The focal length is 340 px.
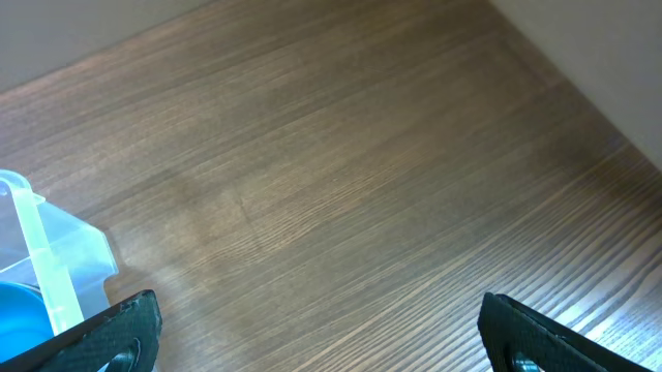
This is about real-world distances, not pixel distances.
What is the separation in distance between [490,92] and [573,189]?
0.165m

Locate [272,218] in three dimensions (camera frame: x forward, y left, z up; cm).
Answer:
(40.2, 6.6, -4.0)

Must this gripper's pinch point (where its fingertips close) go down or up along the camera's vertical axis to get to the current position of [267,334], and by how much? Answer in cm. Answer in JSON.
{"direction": "down", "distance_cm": 12.6}

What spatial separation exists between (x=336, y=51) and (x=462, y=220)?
0.959 feet

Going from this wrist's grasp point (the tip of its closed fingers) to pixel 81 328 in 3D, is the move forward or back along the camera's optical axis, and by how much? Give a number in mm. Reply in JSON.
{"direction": "back", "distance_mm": 26}

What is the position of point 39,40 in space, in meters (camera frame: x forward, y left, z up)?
(0.425, 0.369, 0.184)

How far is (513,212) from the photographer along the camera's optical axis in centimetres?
40.9

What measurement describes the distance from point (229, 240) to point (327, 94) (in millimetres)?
231

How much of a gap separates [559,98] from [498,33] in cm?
13.2

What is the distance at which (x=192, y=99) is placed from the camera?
1.493ft

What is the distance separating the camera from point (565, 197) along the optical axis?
41.6 centimetres

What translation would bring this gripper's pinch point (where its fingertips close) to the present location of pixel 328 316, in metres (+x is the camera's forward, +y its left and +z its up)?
(0.272, -0.001, -0.110)

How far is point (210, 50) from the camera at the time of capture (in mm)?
482

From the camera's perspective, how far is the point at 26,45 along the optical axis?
423mm

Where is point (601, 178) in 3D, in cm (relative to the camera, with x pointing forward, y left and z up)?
(42.6, -35.1, 0.8)

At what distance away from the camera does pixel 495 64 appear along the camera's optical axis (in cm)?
48.2

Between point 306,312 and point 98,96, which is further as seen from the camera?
point 98,96

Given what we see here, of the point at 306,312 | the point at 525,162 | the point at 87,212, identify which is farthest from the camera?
the point at 525,162

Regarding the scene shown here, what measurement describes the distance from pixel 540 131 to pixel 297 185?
13.08 inches

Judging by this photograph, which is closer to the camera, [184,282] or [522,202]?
[184,282]

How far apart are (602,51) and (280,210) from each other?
0.463 m

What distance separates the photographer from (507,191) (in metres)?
0.418

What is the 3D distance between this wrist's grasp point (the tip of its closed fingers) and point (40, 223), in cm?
28.5

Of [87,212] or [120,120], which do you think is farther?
[120,120]

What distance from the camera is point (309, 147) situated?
43.4 centimetres

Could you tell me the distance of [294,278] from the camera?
380mm

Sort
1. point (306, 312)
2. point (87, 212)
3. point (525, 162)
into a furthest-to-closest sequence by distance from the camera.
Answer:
point (525, 162) > point (87, 212) > point (306, 312)
